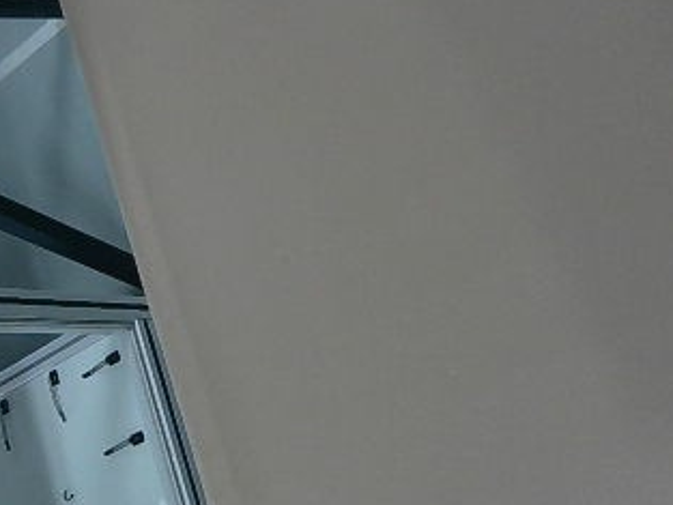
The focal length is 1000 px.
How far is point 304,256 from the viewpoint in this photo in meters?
0.53

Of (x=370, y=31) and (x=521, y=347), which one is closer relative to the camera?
(x=521, y=347)

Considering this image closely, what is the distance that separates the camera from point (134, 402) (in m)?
1.56

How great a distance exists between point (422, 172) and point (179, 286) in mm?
160

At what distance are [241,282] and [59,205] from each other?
134.0 centimetres

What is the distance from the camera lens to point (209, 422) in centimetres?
54.1

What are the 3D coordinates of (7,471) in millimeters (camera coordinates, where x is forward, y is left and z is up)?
(1697, 568, -380)

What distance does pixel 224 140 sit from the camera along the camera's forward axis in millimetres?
568

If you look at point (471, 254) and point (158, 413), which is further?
point (158, 413)

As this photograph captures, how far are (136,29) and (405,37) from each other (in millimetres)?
192

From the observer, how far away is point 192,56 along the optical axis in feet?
1.94

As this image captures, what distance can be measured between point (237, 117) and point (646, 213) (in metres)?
0.23

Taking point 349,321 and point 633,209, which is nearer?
point 633,209

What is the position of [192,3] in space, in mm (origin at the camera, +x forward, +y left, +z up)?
(596, 87, 150)

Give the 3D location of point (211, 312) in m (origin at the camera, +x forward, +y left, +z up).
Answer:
(0.552, 0.069, -0.033)

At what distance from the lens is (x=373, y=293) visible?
501 mm

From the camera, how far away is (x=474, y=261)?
476mm

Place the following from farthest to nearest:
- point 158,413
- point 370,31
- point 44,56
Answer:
point 44,56 → point 158,413 → point 370,31

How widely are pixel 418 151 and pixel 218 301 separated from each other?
5.53 inches

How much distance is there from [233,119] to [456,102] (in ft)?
0.45

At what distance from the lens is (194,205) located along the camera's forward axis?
1.875 ft

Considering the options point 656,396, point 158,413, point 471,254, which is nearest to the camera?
point 656,396

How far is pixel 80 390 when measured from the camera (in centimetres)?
162.9
